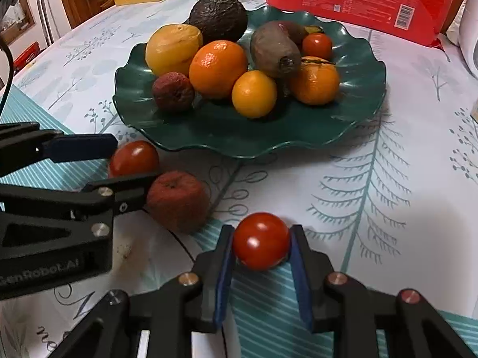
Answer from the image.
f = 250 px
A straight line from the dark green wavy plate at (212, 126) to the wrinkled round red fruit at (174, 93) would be 3.7 cm long.
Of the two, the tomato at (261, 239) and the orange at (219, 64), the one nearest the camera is the tomato.
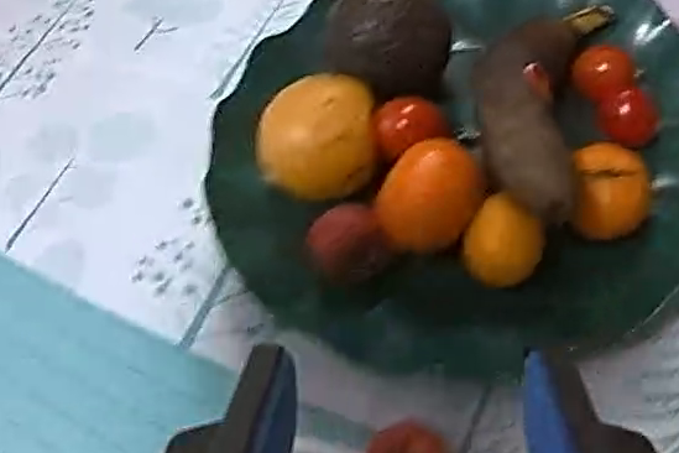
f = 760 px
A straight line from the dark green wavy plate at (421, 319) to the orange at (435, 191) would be 5.1 cm long.
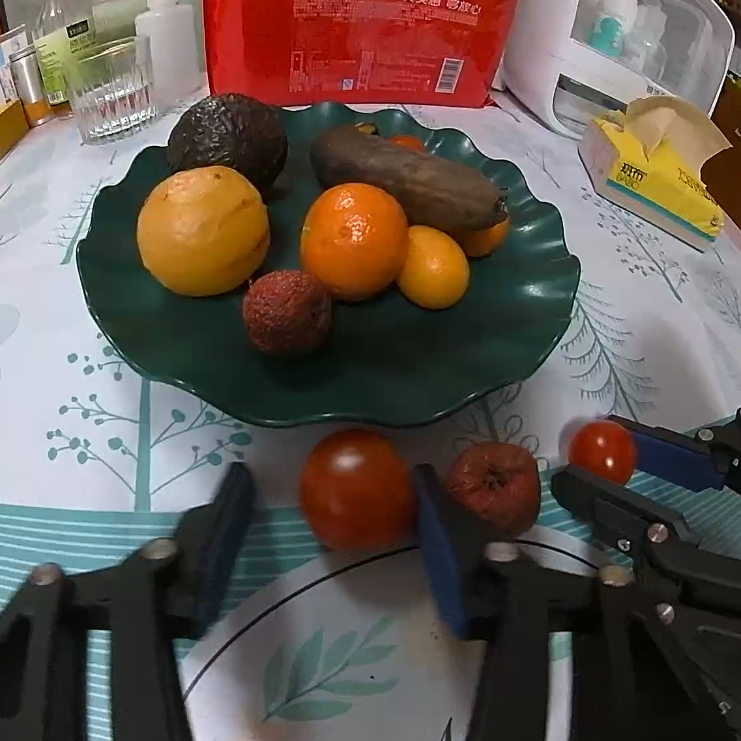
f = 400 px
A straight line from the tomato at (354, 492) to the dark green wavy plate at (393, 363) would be 5.6 cm long.
